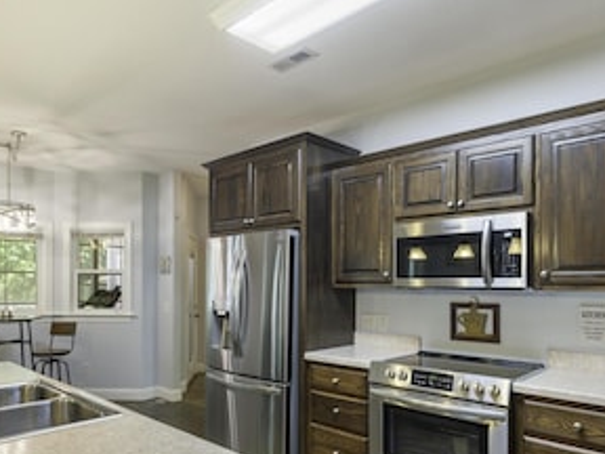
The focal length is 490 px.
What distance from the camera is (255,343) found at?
11.0 ft

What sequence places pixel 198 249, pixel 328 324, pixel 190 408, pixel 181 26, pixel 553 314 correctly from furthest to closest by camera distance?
pixel 198 249
pixel 190 408
pixel 328 324
pixel 553 314
pixel 181 26

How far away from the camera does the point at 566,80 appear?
9.92 feet

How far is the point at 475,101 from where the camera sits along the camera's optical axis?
332cm

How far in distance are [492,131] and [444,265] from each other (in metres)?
0.77

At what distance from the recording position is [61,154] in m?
4.62

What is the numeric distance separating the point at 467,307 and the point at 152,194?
12.2ft

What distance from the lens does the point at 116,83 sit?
3063mm

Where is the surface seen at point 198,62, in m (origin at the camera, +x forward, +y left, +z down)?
(2.83, 0.62, -0.92)

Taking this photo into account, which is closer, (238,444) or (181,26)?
(181,26)

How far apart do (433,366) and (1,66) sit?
3030 mm

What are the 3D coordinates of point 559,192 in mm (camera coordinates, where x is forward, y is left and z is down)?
(2642, -1234, -144)

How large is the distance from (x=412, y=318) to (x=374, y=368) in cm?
67

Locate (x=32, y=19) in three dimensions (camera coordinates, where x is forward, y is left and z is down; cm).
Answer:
(231, 132, -98)

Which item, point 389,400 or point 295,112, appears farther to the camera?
point 295,112

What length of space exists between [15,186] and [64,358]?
1986 millimetres

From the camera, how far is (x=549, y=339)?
2.89m

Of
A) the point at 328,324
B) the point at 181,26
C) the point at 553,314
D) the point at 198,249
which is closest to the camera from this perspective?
the point at 181,26

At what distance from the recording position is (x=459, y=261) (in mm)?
2900

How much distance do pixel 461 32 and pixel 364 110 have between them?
45.0 inches

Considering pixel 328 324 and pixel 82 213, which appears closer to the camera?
pixel 328 324

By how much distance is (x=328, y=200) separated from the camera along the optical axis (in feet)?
11.6

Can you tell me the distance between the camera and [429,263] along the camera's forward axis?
9.88ft
